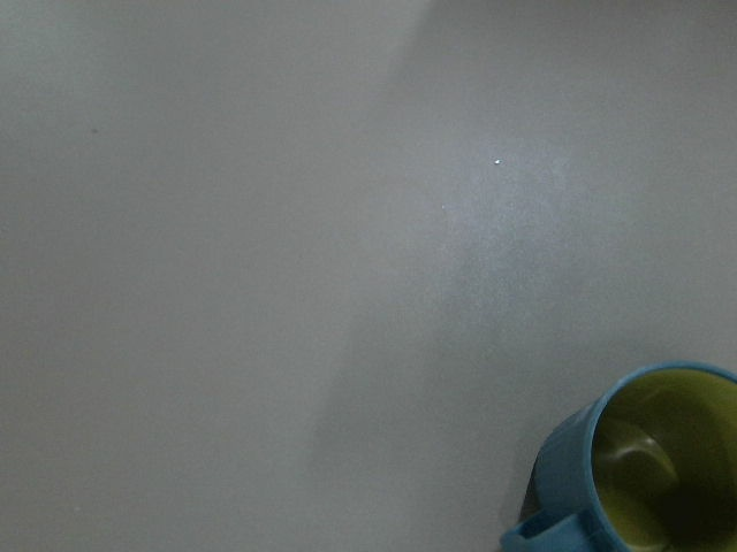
the surface at (584, 490) camera distance ... 20.0 cm
camera-to-surface at (681, 18) distance ... 41.6 cm
less depth (the surface at (575, 474) vs the surface at (594, 458)) ... The surface at (575, 474)
the surface at (575, 200) depth value ... 35.4 cm
estimated depth of the surface at (623, 41) ... 41.0 cm
Euclidean distance the surface at (623, 41) to the surface at (681, 18) ... 5.4 cm
